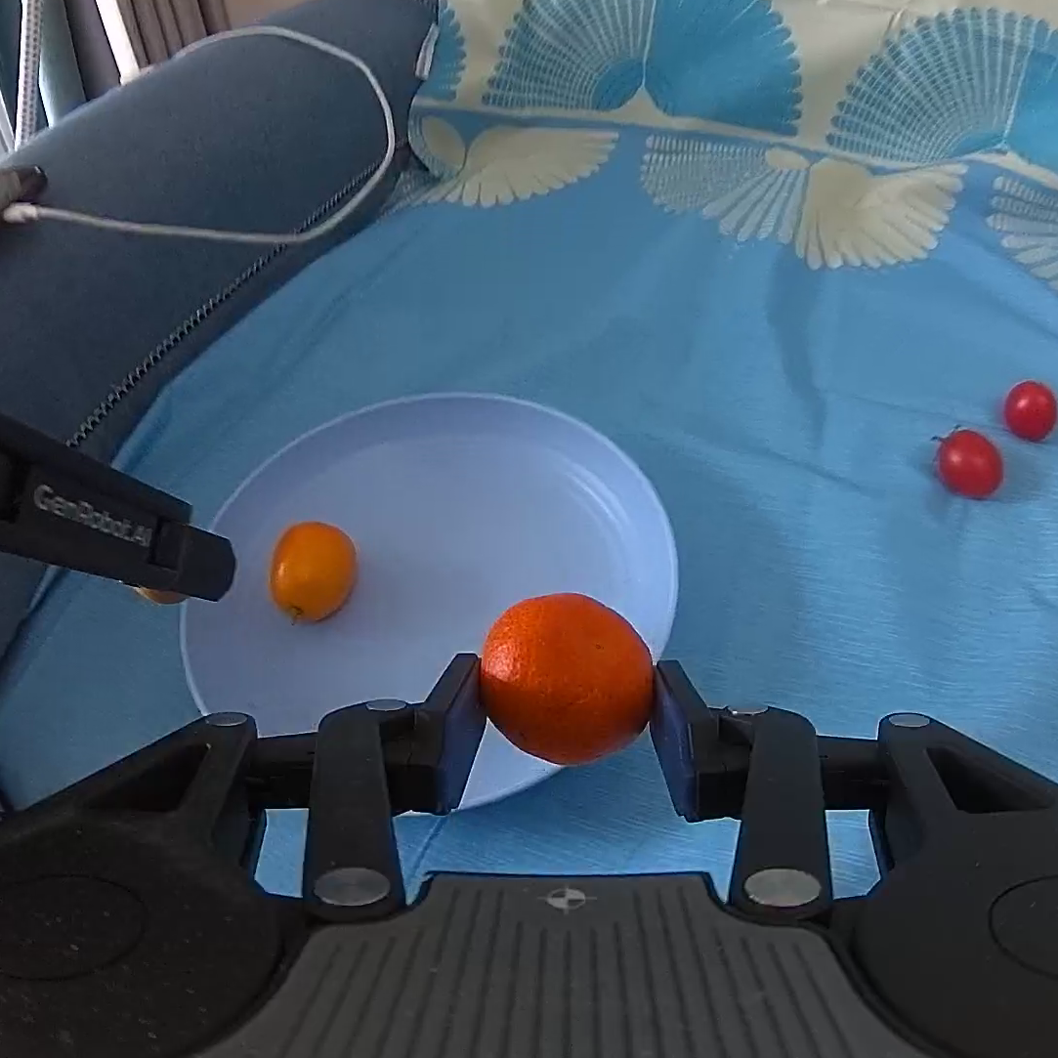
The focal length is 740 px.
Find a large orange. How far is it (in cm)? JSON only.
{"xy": [568, 675], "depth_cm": 12.3}
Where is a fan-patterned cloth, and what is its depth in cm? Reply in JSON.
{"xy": [870, 172], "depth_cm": 47.6}
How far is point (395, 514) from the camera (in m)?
0.308
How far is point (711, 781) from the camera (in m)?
0.092
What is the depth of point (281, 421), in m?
0.365
